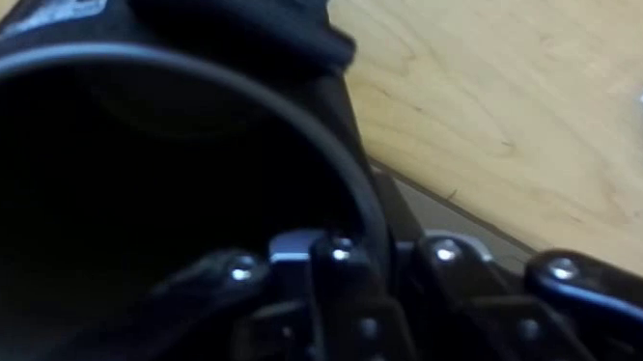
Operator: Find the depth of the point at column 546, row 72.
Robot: 12.4 inches
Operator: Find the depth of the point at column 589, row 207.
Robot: 14.2 inches
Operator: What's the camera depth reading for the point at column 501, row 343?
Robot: 4.0 inches
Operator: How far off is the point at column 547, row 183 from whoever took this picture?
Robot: 13.8 inches
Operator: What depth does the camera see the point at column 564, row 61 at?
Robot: 12.3 inches
